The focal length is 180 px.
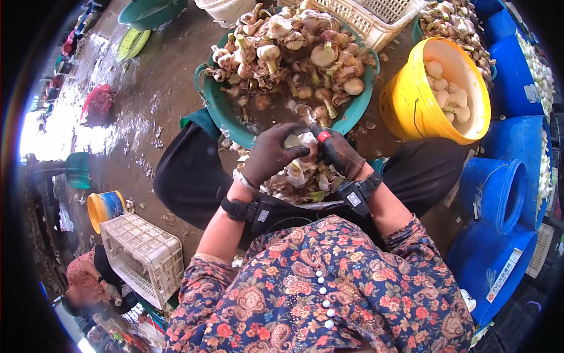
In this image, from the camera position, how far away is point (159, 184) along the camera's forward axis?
0.315 m

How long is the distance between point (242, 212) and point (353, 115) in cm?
41.0

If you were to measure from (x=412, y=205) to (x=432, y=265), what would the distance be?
166 mm

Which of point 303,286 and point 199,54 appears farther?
point 199,54

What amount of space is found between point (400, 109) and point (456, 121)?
21.8cm

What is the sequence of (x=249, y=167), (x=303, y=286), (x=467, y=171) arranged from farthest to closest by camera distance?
1. (x=467, y=171)
2. (x=249, y=167)
3. (x=303, y=286)

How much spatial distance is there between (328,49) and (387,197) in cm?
38.3

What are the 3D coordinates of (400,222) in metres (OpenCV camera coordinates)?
(0.196, 0.084, 0.296)

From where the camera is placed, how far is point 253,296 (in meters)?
0.166

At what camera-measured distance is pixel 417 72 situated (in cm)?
29.8

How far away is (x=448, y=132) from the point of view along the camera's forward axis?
1.018 feet

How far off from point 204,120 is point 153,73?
2.451ft

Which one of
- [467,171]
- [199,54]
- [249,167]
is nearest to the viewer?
[249,167]

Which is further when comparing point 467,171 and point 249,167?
point 467,171

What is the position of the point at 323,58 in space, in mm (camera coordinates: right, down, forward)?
(72, -326, 410)

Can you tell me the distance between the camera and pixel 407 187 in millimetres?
338

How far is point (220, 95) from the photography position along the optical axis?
53.8cm

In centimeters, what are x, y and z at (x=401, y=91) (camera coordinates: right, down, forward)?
(29.8, -24.9, 41.0)

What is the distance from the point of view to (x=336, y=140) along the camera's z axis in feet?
1.059

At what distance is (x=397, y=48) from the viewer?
576mm

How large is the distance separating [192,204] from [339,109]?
499mm

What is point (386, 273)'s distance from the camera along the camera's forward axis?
0.520 ft

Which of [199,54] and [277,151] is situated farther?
[199,54]
